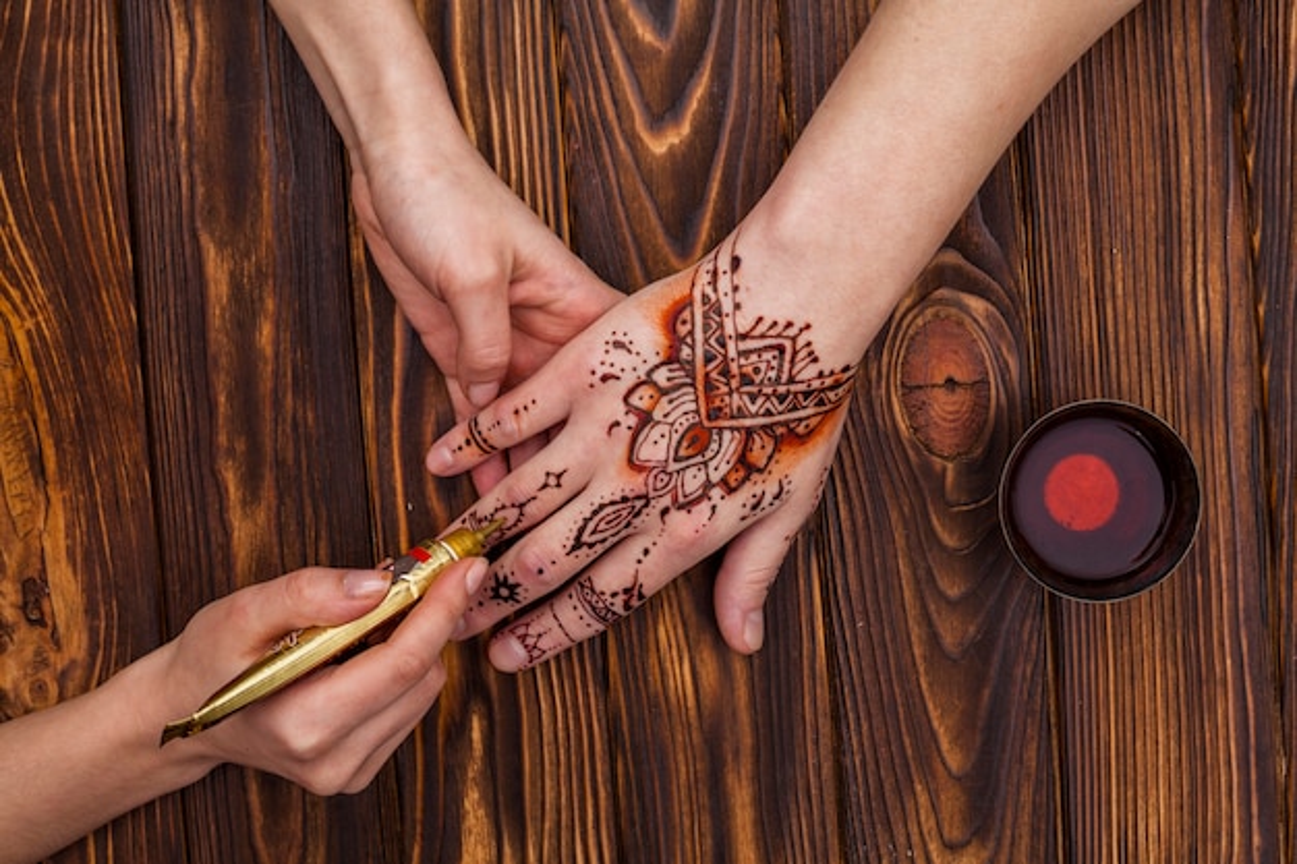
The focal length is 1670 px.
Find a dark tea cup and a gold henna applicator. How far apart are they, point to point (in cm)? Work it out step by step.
Dark tea cup: at (1099, 500), depth ≈ 64.8 cm
Gold henna applicator: at (334, 637), depth ≈ 59.3 cm
Difference across the image ≈ 29.1 cm
Depth difference = 64.8 - 59.3 = 5.5 cm
Distance = √(difference across the image² + depth difference²) = √(29.1² + 5.5²) = 29.6 cm
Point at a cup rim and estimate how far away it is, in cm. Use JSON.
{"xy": [1182, 481], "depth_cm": 64.0}
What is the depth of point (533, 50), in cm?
68.4
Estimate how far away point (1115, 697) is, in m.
0.68
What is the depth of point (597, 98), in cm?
68.5
